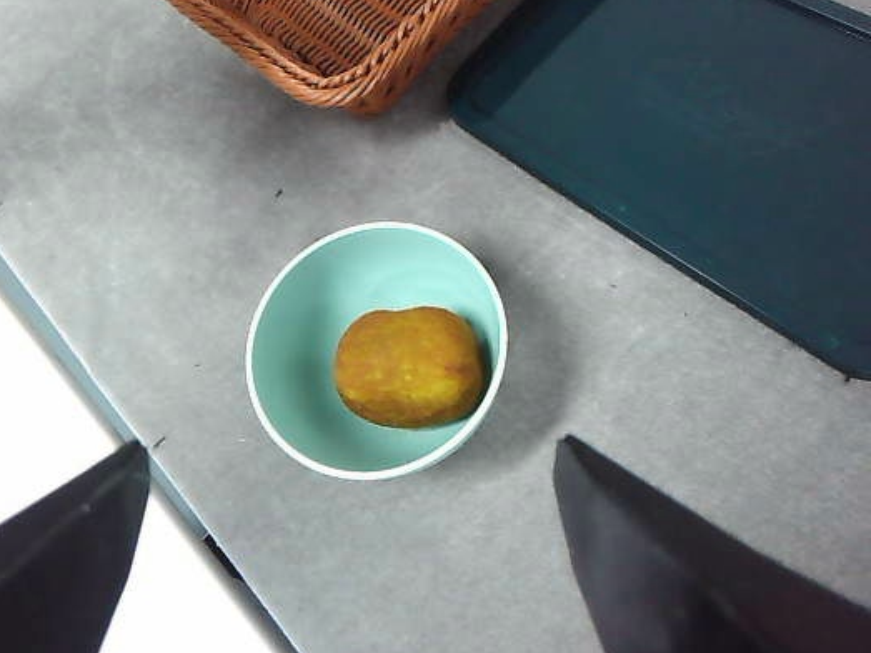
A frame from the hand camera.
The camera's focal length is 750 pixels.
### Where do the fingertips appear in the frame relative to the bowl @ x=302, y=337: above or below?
In the frame, the fingertips are below the bowl @ x=302, y=337.

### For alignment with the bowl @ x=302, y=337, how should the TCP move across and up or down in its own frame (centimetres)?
The in-plane displacement from the gripper axis to the bowl @ x=302, y=337 amounts to 2.5 cm to the left and 8.9 cm down.

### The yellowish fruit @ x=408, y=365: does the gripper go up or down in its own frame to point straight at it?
In the tool frame, the vertical direction toward the yellowish fruit @ x=408, y=365 is down.

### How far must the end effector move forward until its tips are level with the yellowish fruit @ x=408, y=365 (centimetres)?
The forward distance from the fingertips along the tool axis to the yellowish fruit @ x=408, y=365 is 19.5 cm.

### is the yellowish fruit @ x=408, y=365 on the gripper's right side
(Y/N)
Y

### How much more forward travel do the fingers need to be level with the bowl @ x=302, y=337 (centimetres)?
In the gripper's forward direction, the gap from the tips to the bowl @ x=302, y=337 measures 23.6 cm.

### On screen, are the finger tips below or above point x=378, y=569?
In the camera image, the finger tips are above point x=378, y=569.

